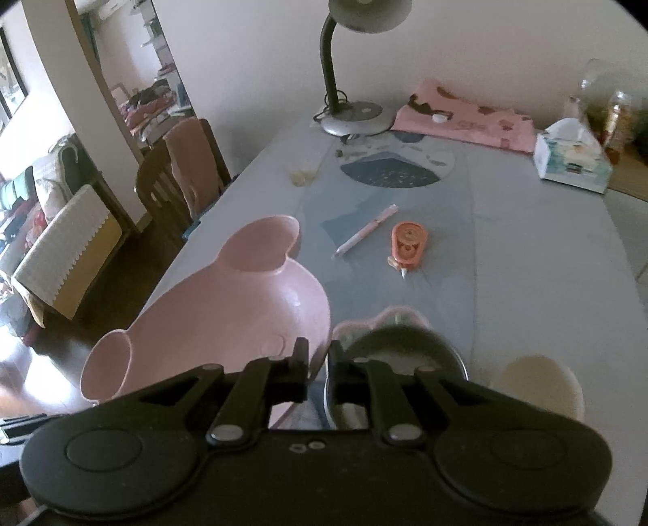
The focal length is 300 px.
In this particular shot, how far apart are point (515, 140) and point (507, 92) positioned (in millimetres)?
251

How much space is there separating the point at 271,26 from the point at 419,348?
0.926 m

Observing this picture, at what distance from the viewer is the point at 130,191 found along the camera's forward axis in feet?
5.645

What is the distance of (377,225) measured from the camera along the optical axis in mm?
451

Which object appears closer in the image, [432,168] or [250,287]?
[250,287]

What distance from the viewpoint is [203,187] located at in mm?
1010

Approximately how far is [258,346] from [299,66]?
889 millimetres

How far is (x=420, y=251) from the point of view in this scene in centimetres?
38.9

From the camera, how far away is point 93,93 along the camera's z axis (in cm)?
123.9

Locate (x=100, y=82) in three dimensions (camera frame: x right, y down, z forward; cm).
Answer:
(-140.2, -123.1, 125.0)

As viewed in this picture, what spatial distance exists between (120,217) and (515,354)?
2041mm

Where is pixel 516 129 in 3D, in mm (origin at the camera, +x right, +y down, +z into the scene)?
(468, -341, 537)

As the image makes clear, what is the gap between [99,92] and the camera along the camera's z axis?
4.191ft

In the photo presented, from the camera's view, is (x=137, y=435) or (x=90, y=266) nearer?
(x=137, y=435)

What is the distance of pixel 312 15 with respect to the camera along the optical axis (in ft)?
2.003

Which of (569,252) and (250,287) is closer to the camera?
(250,287)

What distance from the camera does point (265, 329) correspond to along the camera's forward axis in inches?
7.24

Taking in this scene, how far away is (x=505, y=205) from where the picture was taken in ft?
1.418

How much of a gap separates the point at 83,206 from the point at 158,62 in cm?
213.0

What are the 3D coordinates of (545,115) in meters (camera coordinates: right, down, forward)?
(0.658, -0.460, 0.595)

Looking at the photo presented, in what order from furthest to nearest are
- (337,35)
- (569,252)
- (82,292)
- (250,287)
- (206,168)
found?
(82,292), (206,168), (337,35), (569,252), (250,287)

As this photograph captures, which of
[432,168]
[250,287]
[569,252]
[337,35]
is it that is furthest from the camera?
[337,35]

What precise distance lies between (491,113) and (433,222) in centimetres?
48.2
